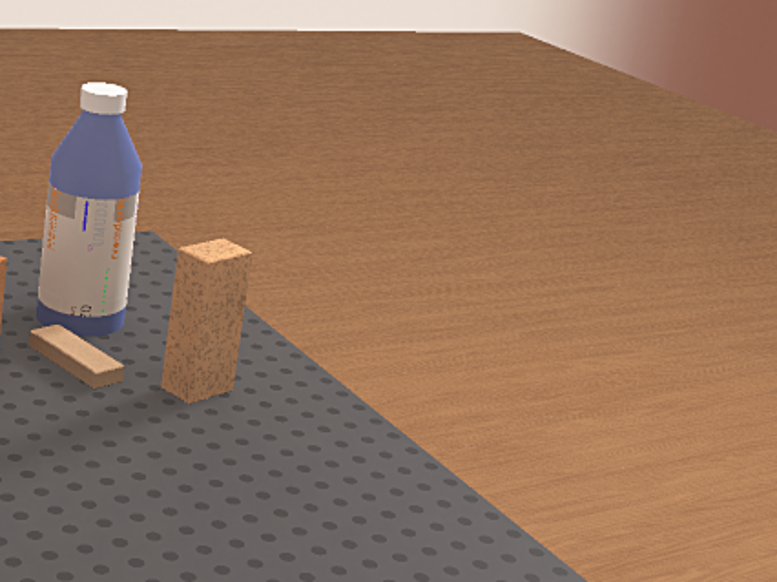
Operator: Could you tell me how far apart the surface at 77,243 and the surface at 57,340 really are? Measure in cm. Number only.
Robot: 7
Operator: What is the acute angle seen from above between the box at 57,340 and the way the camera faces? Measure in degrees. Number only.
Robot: 52
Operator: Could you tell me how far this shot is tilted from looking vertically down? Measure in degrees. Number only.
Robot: 69
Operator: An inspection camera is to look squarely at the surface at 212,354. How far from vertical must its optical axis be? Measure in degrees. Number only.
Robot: 90
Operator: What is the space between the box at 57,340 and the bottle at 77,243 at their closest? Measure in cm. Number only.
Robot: 1
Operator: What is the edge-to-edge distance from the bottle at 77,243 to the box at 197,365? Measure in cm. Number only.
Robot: 8
